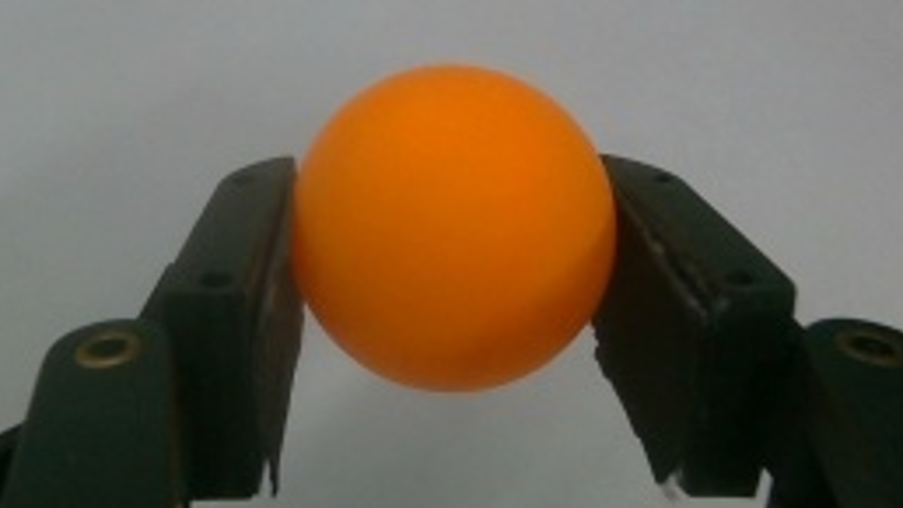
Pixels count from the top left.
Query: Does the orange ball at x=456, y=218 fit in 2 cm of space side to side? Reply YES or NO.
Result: NO
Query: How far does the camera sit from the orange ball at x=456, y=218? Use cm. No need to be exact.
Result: About 7 cm
